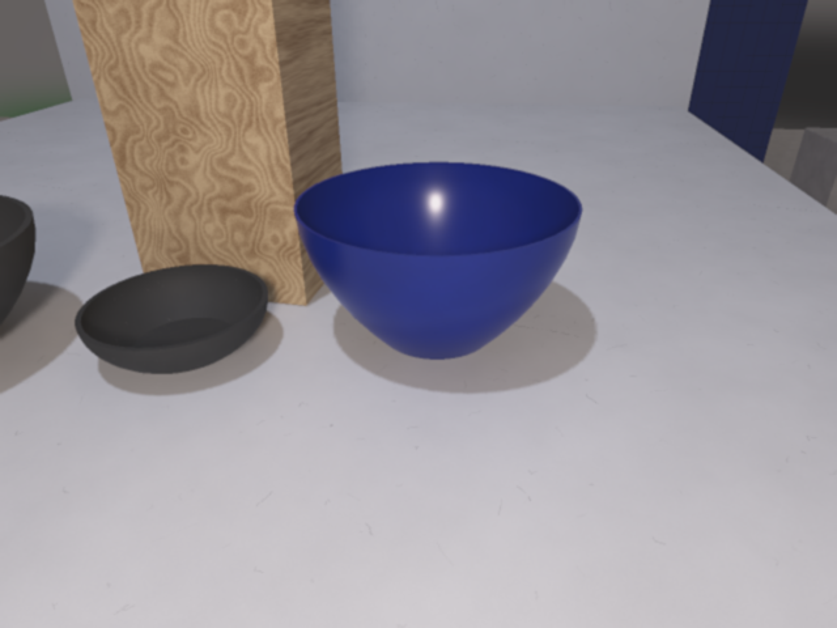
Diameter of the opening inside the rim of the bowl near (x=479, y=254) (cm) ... 13.2
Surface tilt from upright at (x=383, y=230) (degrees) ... 27
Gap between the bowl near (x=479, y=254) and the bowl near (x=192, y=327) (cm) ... 3.0
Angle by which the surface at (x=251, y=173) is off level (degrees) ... 90
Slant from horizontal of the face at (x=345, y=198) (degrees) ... 76
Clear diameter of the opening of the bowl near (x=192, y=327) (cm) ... 8.4
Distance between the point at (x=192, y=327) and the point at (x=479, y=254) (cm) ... 17.1
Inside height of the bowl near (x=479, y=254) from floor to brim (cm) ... 6.6
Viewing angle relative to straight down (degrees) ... 61
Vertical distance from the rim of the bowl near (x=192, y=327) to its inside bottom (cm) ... 2.3
